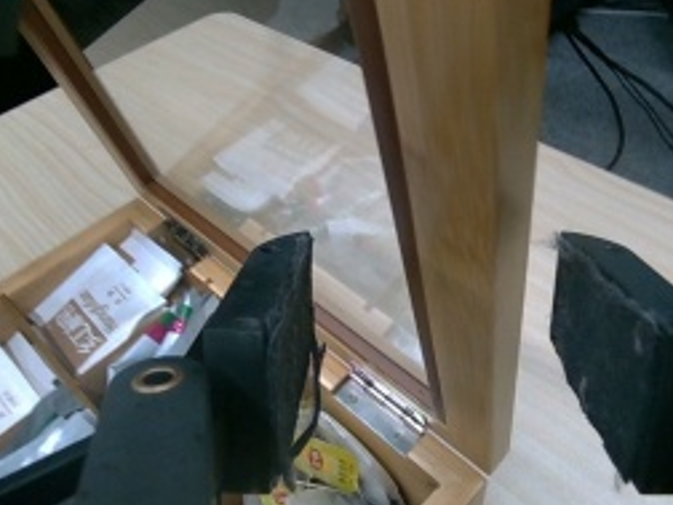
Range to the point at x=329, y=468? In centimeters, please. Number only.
23.4
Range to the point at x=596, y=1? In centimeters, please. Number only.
174.1
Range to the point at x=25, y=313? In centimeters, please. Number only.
29.1
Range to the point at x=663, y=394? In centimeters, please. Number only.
6.8
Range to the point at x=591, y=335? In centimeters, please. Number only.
8.3
